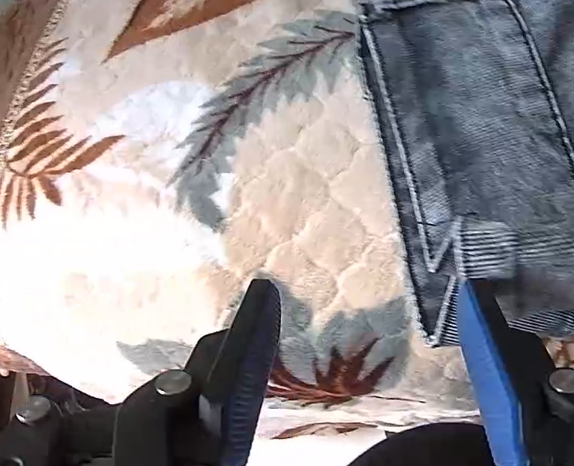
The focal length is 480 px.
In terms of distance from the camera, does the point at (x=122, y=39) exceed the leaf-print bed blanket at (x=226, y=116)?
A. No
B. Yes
B.
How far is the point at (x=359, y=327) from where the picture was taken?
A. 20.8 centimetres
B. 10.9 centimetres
A.
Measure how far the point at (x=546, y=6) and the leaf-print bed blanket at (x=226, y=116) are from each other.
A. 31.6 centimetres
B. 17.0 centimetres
B.
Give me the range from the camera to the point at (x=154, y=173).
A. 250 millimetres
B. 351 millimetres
A.
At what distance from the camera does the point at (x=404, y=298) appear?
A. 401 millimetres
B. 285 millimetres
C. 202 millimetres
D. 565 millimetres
C.
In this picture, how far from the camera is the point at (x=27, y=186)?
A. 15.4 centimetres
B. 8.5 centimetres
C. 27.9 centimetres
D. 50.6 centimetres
C.
